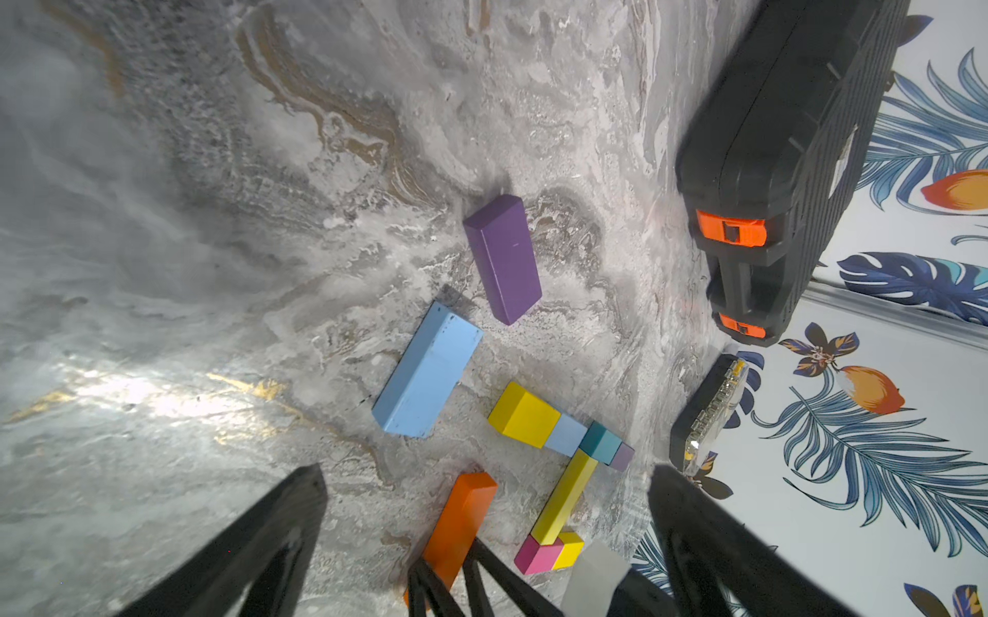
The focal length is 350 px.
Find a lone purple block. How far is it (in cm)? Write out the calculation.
Location: (505, 255)
Edge pixels: (489, 202), (524, 313)
Size in pixels = √((524 − 489)² + (313 − 202)²) = 116 px
Physical size ≈ 6.1 cm
Depth = focal length × physical size / size in pixels = 350 × 6.1 / 116 = 18.4 cm
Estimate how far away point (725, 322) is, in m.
0.475
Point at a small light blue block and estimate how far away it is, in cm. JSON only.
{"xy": [564, 435], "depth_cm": 28.1}
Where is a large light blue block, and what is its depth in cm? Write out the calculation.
Location: (428, 374)
Edge pixels: (394, 433), (460, 316)
Size in pixels = √((460 − 394)² + (433 − 316)²) = 134 px
Physical size ≈ 6.0 cm
Depth = focal length × physical size / size in pixels = 350 × 6.0 / 134 = 15.7 cm
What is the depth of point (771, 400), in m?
0.720
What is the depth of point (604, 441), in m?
0.344
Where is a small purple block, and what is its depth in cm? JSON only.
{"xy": [623, 456], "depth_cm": 40.0}
